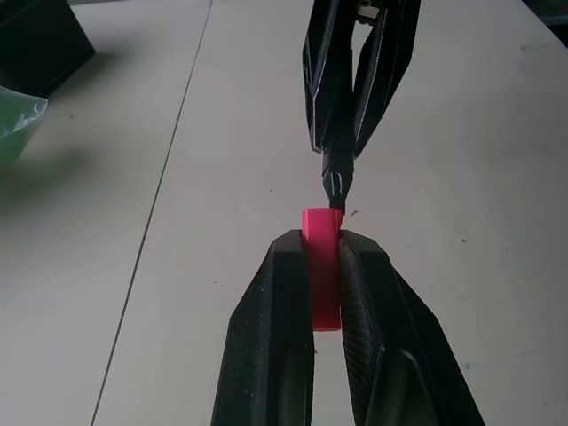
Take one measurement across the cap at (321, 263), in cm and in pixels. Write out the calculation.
True size ≈ 3.2 cm
Endpoints: (320, 330), (322, 208)
Size in pixels = √((322 − 320)² + (330 − 208)²) = 122 px
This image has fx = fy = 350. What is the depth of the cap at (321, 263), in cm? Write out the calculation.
Depth = focal length × true size ÷ size in pixels = 350 × 3.2 ÷ 122 = 9.2 cm
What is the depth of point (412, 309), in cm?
6.6
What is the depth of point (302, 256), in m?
0.077
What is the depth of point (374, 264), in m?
0.073
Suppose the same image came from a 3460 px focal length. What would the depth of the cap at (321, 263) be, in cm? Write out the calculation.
Depth = focal length × true size ÷ size in pixels = 3460 × 3.2 ÷ 122 = 90.8 cm
